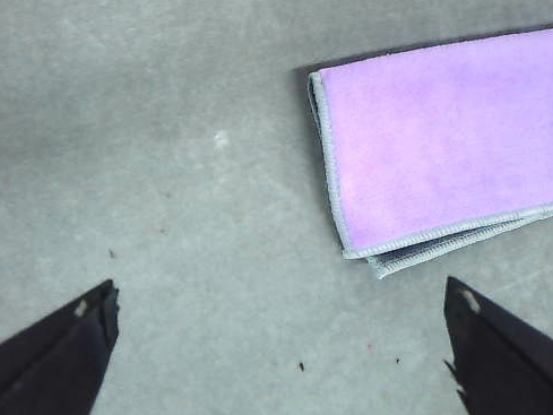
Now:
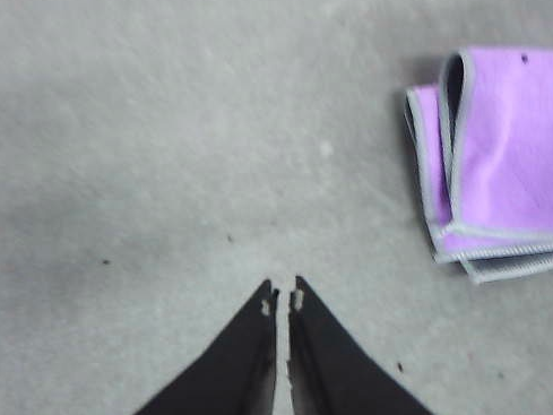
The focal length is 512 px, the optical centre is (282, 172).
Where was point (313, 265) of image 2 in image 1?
[211, 272]
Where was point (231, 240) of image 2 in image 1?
[114, 254]
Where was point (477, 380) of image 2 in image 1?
[376, 368]
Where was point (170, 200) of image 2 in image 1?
[35, 214]
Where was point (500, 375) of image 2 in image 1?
[396, 360]
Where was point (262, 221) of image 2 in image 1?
[151, 228]
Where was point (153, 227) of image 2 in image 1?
[17, 248]
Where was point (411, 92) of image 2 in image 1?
[313, 73]
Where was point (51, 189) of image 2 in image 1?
out of view
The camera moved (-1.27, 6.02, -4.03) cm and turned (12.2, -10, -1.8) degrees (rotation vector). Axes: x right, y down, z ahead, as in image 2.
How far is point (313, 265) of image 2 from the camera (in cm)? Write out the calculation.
In image 1: (211, 272)
Lens distortion: small
Without the rotation = (211, 272) rotated by (-12.2, 10, 1.8) degrees = (294, 390)
Shift in y = 390 - 265 = 125 px
Pixels from centre = 390 - 172 = 218 px
Depth = (focal length * move down - pixels from centre * move ahead) / shift = (512 * 6.02 - 218 * (-4.03)) / 125 = (3082.24 - (-878.54)) / 125 = 3960.78 / 125 = 31.7 cm
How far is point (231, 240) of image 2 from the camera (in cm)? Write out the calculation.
In image 1: (114, 254)
Lens distortion: small
Without the rotation = (114, 254) rotated by (-12.2, 10, 1.8) degrees = (198, 362)
Shift in y = 362 - 240 = 122 px
Pixels from centre = 362 - 172 = 190 px
Depth = (focal length * move down - pixels from centre * move ahead) / shift = (512 * 6.02 - 190 * (-4.03)) / 122 = (3082.24 - (-765.7)) / 122 = 3847.94 / 122 = 31.5 cm
